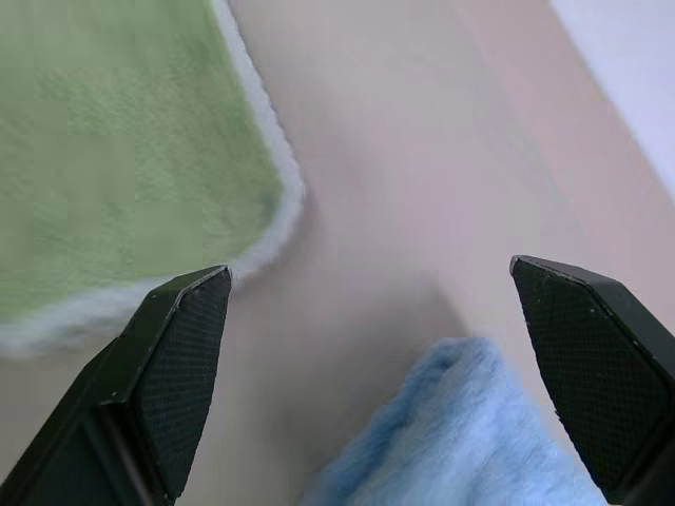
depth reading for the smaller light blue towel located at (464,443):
13.3 cm.
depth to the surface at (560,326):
8.2 cm.
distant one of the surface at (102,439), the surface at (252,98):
The surface at (252,98).
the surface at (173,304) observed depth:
7.3 cm.
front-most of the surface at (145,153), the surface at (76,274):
The surface at (76,274).
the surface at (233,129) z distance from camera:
17.3 cm.
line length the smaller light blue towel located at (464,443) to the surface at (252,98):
16.1 cm.
